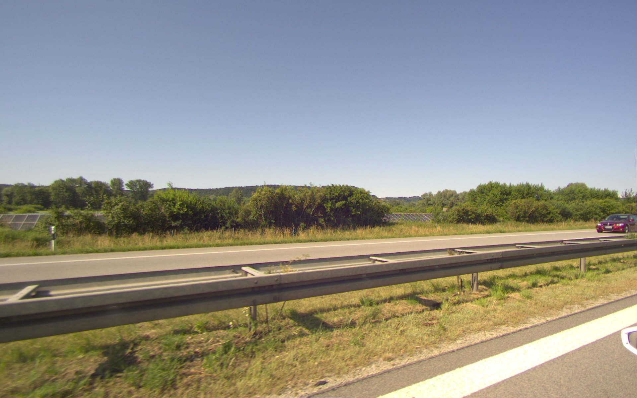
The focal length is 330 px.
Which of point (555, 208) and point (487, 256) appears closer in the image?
point (487, 256)

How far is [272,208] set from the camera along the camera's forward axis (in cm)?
2736

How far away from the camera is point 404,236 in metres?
18.2

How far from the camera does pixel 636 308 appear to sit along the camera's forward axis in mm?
4725

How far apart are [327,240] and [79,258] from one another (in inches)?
388

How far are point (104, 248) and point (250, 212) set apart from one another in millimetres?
14410

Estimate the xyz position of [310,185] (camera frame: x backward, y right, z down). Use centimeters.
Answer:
(-3223, -105, -150)

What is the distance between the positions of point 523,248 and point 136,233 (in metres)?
21.5

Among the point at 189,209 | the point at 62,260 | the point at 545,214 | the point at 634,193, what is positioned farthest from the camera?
the point at 634,193

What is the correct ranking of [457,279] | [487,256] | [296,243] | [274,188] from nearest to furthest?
[487,256]
[457,279]
[296,243]
[274,188]

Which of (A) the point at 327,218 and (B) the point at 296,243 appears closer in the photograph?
(B) the point at 296,243

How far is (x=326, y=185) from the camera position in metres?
30.7

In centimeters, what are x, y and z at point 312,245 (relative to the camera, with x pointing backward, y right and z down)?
(-1335, -36, 175)

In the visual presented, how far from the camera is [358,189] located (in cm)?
3041

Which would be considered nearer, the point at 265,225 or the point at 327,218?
the point at 265,225

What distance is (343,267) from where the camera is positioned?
3.83 metres

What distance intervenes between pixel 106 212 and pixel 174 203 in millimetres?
4185

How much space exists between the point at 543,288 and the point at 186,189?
24.4 meters

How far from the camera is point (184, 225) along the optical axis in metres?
25.2

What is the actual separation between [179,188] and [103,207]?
527 centimetres

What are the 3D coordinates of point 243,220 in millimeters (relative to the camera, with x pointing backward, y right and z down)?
(-26476, -6270, 1513)

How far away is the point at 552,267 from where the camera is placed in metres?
7.41

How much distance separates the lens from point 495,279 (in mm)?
6145
